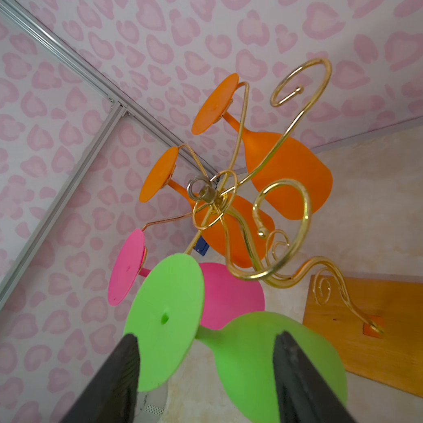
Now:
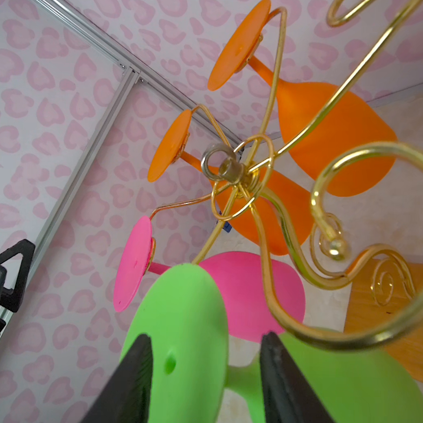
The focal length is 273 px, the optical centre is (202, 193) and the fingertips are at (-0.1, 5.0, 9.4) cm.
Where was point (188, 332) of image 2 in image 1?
[178, 294]
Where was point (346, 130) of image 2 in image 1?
[293, 169]
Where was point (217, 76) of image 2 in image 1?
[199, 124]
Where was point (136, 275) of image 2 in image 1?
[128, 280]
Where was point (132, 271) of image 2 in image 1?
[124, 277]
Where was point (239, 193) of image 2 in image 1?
[213, 210]
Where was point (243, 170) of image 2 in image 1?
[216, 194]
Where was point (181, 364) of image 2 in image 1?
[172, 318]
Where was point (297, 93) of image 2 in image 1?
[258, 139]
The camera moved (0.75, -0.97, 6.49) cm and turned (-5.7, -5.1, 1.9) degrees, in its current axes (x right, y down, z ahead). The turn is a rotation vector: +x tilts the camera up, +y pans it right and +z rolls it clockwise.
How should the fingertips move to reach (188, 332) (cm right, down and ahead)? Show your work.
In image 1: (178, 294)
Lens distortion: small
With the camera's turn undone = (178, 294) rotated by (5.7, 5.1, -1.9) degrees = (206, 264)
Shift in y = 264 - 332 = -68 px
Pixels from centre = 264 - 193 = 71 px
Depth = (focal length * move down - pixels from centre * move ahead) / shift = (273 * (-0.97) - 71 * 6.49) / (-68) = (-264.81 - 460.79) / (-68) = -725.6 / (-68) = 10.7 cm
Right of the camera ≈ -0.6 cm
Down from the camera ≈ 5.1 cm
Offset = (right, down, depth) - fingertips = (-0.6, 5.1, 10.7) - (-0.1, 5.0, 9.4) = (-0.5, 0.1, 1.3) cm
If I closed now, would that point be between the fingertips? maybe
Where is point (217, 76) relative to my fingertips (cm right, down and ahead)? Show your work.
In image 1: (199, 124)
Lens distortion: small, but non-square pixels can throw off triangulation
Estimated depth ≈ 23.1 cm
Right of the camera ≈ 1.3 cm
Down from the camera ≈ -9.3 cm
Offset = (right, down, depth) - fingertips = (1.3, -9.3, 23.1) - (-0.1, 5.0, 9.4) = (1.4, -14.3, 13.7) cm
If I closed now, would that point be between the fingertips? no
